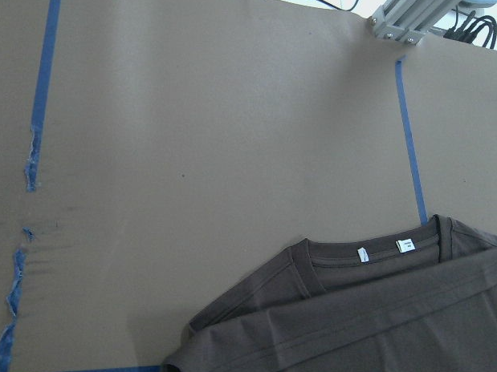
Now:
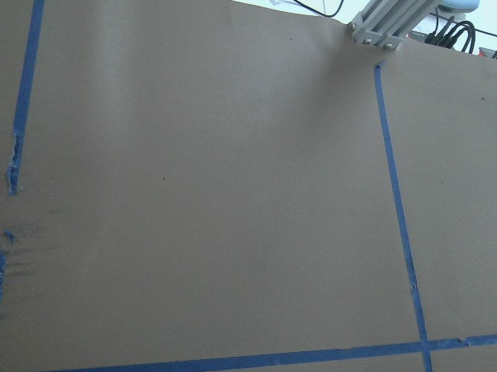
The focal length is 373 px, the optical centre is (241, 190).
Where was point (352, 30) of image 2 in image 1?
[373, 24]
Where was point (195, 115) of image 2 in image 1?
[214, 110]
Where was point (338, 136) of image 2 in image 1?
[359, 133]
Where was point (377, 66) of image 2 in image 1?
[398, 62]
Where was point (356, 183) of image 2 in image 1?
[378, 181]
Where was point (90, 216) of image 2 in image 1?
[109, 214]
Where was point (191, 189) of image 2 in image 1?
[210, 187]
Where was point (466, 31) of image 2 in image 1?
[486, 26]
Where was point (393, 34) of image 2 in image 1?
[415, 28]
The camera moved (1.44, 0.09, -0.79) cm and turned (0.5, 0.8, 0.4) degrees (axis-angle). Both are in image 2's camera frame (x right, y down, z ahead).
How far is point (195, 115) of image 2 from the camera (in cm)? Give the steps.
Same point in image 1: (214, 110)
Lens distortion: small
With the camera's turn undone = (214, 110) rotated by (-0.5, -0.8, -0.4) degrees = (208, 114)
Parallax in x = 208 - 195 = 13 px
Pixels from centre = 208 - 241 = -33 px
Depth = (focal length * move right - pixels from centre * move ahead) / parallax = (373 * 1.44 - (-33) * (-0.79)) / 13 = (537.12 - 26.07) / 13 = 511.05 / 13 = 39.3 cm
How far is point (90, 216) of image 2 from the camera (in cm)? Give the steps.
Same point in image 1: (109, 214)
Lens distortion: small
With the camera's turn undone = (109, 214) rotated by (-0.5, -0.8, -0.4) degrees = (103, 218)
Parallax in x = 103 - 90 = 13 px
Pixels from centre = 103 - 241 = -138 px
Depth = (focal length * move right - pixels from centre * move ahead) / parallax = (373 * 1.44 - (-138) * (-0.79)) / 13 = (537.12 - 109.02) / 13 = 428.1 / 13 = 32.9 cm
